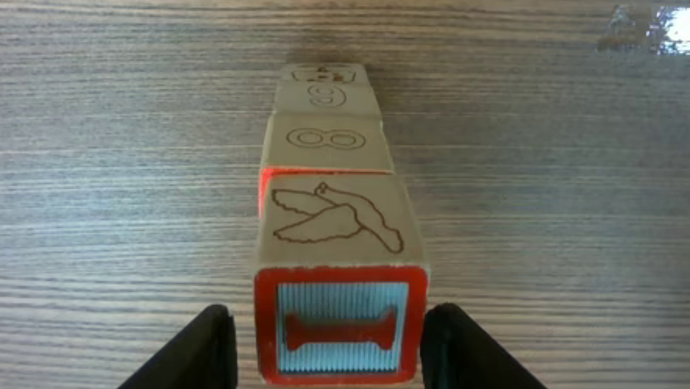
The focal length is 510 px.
How much should the hand move in the plane normal to the approach direction to point right at the brown sketch @ column 344, row 213? Answer in a sentence.
To aim the arm at the brown sketch @ column 344, row 213, jog it 0.002 metres right and 0.019 metres up.
remaining TCP advance to the brown sketch @ column 344, row 213? Answer in a sentence.
The forward distance from the fingertips along the gripper's pointing direction to the brown sketch @ column 344, row 213 is 0.010 metres.
What translation of the gripper, in its own frame, lands the fingertips on the narrow pale wooden-cube tower? Answer in a sentence.
The hand-frame displacement from the fingertips to the narrow pale wooden-cube tower is 0.002 metres right, 0.019 metres up and 0.003 metres back.
